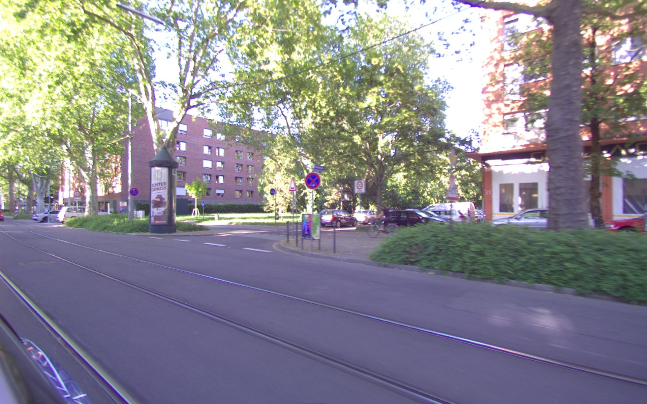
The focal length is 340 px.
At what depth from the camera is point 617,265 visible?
6.06 meters

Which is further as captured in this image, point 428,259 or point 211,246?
point 211,246

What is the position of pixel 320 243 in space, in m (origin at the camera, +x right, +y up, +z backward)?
(0.09, -1.47, -11.87)

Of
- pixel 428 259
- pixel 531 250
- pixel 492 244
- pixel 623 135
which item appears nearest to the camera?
pixel 531 250

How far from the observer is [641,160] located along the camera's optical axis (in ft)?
52.2

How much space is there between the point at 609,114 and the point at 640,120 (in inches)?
267

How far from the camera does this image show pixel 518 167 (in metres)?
19.2

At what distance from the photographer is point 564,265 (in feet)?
21.6

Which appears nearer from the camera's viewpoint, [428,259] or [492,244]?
[492,244]

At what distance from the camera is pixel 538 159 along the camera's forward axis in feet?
60.5

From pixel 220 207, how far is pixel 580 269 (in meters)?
64.0

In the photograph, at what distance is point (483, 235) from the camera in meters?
8.42

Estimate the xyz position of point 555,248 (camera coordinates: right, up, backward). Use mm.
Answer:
(4810, -946, -6813)

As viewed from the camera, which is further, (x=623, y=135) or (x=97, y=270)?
(x=623, y=135)

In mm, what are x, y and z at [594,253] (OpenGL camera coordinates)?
(5345, -995, -6506)

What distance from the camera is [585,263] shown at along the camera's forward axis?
643 centimetres

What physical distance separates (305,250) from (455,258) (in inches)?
215

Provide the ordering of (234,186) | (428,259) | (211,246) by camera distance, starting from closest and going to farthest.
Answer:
1. (428,259)
2. (211,246)
3. (234,186)

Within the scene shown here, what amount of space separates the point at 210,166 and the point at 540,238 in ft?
236

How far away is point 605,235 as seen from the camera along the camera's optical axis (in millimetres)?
7071

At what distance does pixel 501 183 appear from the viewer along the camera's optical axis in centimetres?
1981

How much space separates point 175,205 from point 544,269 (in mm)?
19962

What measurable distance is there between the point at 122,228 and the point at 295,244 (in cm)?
1452
